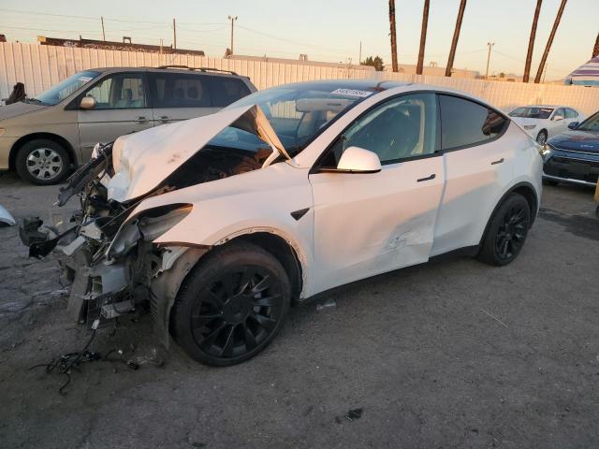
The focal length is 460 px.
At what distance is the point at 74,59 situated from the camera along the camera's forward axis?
13.3m

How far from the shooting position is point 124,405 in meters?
2.46

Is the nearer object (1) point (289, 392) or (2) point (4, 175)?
(1) point (289, 392)

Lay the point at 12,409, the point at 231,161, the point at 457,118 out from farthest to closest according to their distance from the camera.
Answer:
1. the point at 457,118
2. the point at 231,161
3. the point at 12,409

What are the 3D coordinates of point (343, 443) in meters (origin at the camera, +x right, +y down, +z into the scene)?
(0.22, 1.10, 2.28)

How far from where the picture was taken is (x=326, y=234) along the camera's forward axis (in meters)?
2.98

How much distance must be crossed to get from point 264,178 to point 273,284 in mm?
665

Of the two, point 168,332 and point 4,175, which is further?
point 4,175

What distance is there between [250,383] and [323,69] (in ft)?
52.9

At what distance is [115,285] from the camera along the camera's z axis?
8.20 ft

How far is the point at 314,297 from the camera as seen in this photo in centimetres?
313

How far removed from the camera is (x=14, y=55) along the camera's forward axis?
12.6 meters

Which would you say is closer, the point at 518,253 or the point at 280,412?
the point at 280,412

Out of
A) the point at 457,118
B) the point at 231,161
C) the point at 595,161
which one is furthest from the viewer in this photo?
the point at 595,161

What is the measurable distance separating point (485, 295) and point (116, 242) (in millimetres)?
3070

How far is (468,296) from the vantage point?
3949 millimetres

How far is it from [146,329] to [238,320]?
81cm

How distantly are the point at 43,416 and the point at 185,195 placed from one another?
4.43 feet

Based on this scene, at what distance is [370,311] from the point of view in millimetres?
3590

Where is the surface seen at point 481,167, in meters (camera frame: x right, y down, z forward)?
(1.56, -0.48, 3.90)

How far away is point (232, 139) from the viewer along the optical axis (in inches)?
135

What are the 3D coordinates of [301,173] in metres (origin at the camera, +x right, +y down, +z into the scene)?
(0.01, -0.32, 2.88)

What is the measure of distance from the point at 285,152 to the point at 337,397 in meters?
1.51
